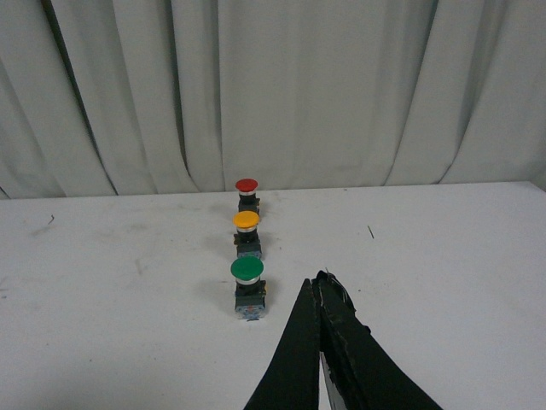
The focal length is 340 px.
What distance separates pixel x=266, y=168 from the camera?
[A] 12.5 inches [B] 26.5 inches [C] 56.0 inches
B

Please determine whether pixel x=474, y=67 is closer to the camera than pixel x=445, y=342.
[A] No [B] Yes
A

So how far away from us is pixel x=370, y=165 in this picture?
[A] 12.8 inches [B] 26.4 inches
B

